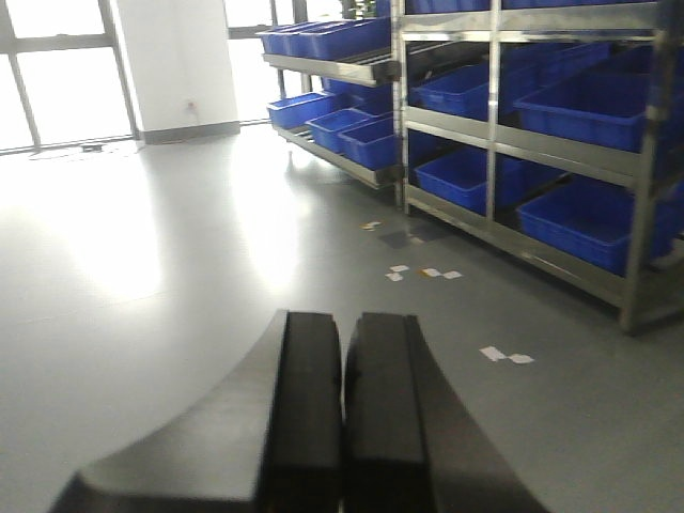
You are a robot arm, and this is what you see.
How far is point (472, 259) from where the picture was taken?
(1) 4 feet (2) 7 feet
2
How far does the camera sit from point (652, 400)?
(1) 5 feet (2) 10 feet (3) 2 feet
1
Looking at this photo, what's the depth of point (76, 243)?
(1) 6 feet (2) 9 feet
2
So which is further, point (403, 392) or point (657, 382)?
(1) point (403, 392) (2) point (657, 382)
2
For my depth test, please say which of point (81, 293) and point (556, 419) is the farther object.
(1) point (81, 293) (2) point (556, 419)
1
